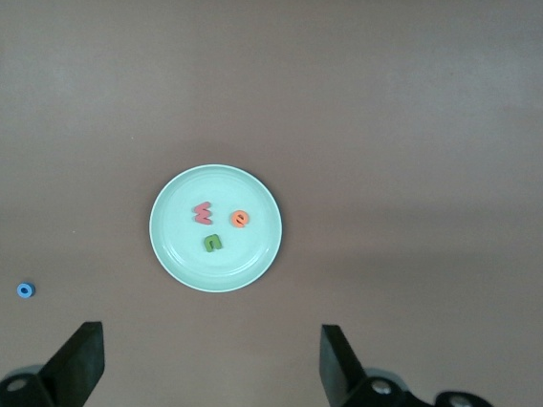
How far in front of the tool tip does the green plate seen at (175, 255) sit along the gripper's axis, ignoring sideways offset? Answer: The gripper's remaining advance to be level with the green plate is 41.4 centimetres.
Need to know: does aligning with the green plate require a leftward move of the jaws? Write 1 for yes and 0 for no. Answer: 1
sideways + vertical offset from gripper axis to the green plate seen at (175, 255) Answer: In the tool frame, pointing the fingers straight at the green plate seen at (175, 255) calls for a shift of 8.6 centimetres left and 7.9 centimetres down.
